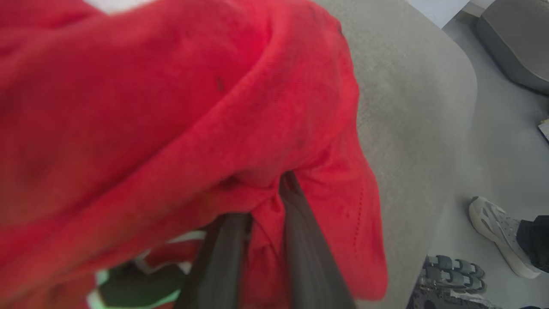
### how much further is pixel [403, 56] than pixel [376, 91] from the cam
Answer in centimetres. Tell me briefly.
Close to 5.2 centimetres.

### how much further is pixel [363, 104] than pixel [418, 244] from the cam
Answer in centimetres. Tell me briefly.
Close to 4.2 centimetres.

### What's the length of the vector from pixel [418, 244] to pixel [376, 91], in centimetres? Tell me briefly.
~14.1 centimetres

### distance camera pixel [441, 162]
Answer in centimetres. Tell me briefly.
That's 19.4 centimetres.

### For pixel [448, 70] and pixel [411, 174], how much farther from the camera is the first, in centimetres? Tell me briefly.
That's about 11.0 centimetres.

